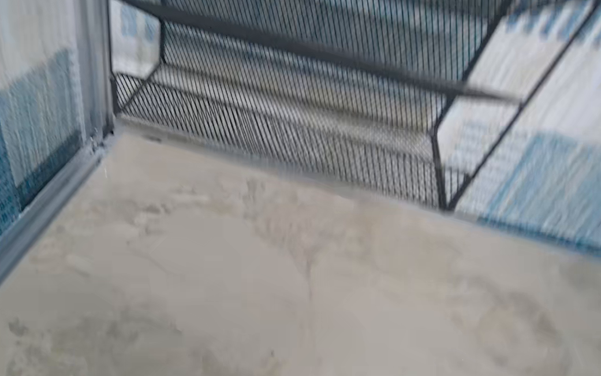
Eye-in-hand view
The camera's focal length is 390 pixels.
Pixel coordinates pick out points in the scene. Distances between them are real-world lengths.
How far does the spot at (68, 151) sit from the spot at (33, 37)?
~0.161 meters.
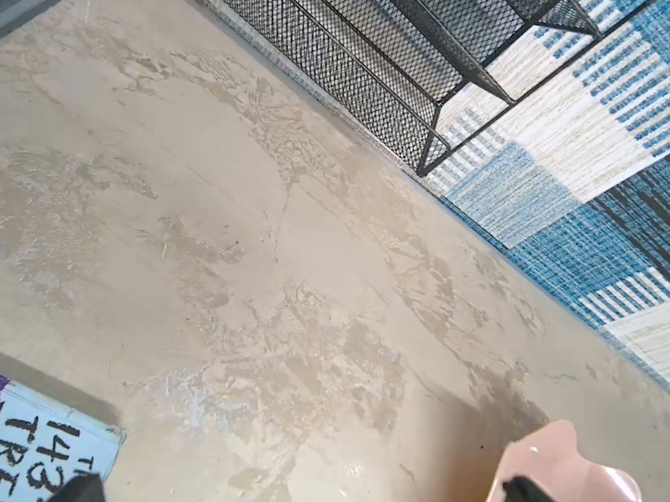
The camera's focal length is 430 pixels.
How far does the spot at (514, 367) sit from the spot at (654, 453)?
~0.279 meters.
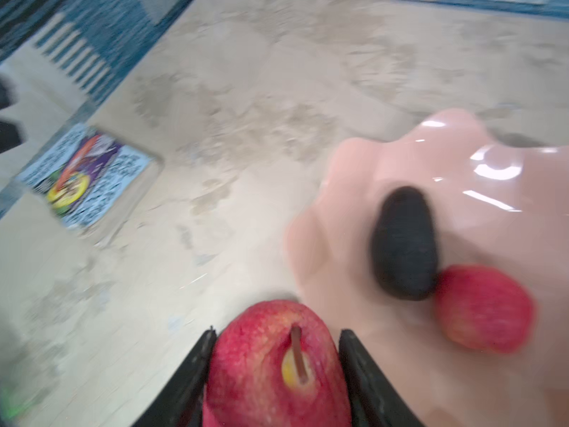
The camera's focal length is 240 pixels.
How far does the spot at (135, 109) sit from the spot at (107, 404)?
~0.398 meters.
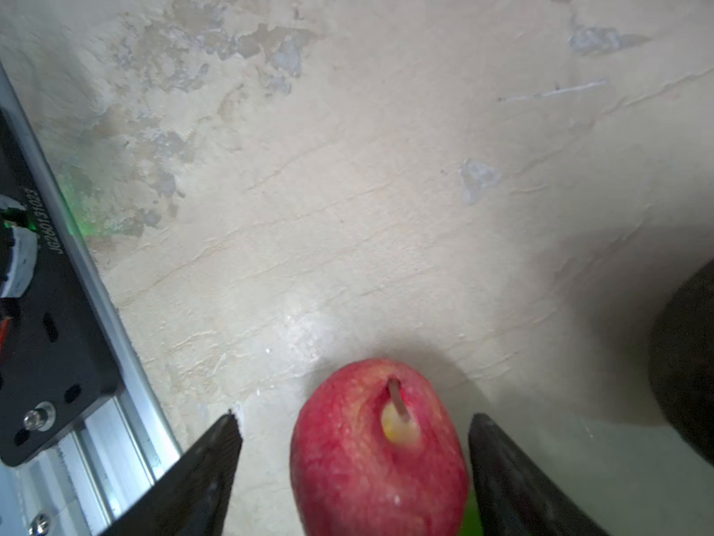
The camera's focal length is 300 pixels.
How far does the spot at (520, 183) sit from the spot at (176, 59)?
~0.188 meters.
